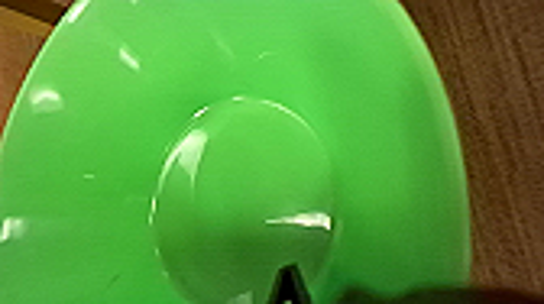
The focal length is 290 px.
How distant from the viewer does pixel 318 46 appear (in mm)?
105

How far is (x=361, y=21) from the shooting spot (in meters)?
0.077

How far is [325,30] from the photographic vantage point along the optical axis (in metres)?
0.096

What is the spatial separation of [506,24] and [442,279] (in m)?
0.814

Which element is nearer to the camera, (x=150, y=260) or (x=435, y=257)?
(x=435, y=257)

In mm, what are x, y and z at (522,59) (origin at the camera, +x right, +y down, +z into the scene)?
(474, -174, 549)

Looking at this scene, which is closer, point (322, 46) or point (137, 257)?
point (322, 46)

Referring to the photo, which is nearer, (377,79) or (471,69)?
(377,79)

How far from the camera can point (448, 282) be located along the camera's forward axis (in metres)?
0.063

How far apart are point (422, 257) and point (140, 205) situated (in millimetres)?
183

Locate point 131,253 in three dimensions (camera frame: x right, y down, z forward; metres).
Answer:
(-0.093, 0.068, 0.194)

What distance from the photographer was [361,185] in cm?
11.2

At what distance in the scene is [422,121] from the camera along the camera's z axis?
67mm

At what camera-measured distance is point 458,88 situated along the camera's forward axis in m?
0.687

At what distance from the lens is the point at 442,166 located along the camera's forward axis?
0.206ft

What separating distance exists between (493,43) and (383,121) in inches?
28.89

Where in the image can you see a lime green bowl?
(234,169)

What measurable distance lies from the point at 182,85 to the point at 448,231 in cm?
16.8
